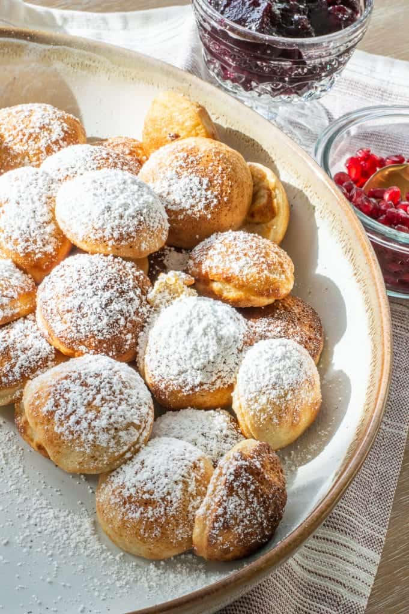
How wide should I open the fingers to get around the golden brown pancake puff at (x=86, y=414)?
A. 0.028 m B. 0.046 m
B
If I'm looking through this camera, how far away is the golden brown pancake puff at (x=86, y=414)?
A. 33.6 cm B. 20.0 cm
A
